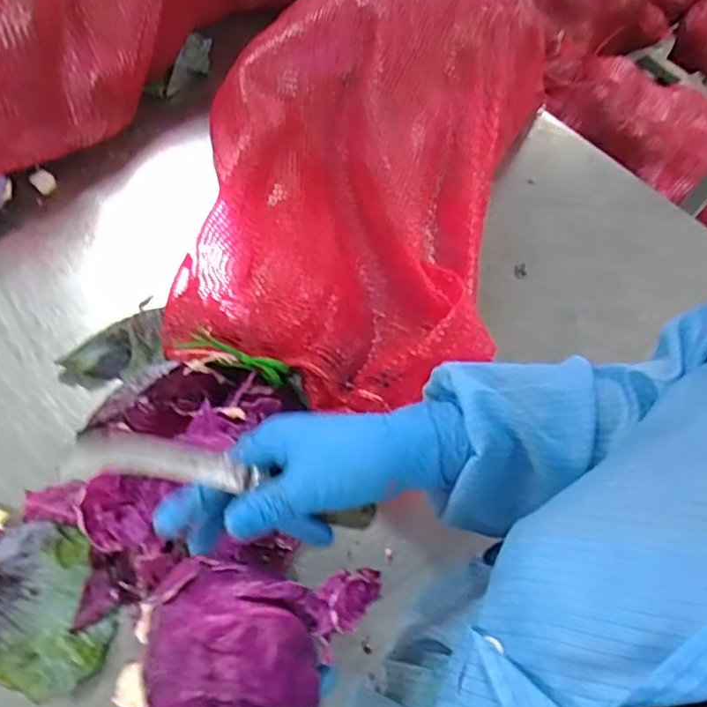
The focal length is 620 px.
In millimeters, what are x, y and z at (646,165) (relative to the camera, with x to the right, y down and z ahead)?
(819, -530, 1712)

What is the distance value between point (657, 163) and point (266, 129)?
1413mm

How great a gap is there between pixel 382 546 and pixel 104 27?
2.480ft

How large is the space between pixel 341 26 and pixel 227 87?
0.166m

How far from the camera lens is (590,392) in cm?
41.4

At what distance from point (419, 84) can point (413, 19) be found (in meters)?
0.103

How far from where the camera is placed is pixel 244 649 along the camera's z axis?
305mm

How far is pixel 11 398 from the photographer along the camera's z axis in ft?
2.289

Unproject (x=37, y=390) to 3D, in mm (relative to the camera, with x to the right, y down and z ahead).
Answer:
(-366, 42, 706)

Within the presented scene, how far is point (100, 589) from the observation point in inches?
24.20

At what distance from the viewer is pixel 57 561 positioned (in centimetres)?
61.9

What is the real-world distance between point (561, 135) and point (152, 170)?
2.161 ft

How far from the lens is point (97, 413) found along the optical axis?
2.087 ft

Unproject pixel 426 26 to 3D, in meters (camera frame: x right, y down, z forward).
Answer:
(0.093, -0.418, 0.756)

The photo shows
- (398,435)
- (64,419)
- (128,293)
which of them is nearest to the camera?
(398,435)

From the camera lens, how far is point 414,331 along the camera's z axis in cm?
67.3

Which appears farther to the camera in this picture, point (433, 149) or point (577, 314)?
point (577, 314)

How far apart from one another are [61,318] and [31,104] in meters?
0.279

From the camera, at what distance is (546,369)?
426 mm

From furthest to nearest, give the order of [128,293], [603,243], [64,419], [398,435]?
[603,243] → [128,293] → [64,419] → [398,435]

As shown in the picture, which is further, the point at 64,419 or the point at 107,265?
the point at 107,265

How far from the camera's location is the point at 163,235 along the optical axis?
0.805 m

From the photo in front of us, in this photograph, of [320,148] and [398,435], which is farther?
[320,148]
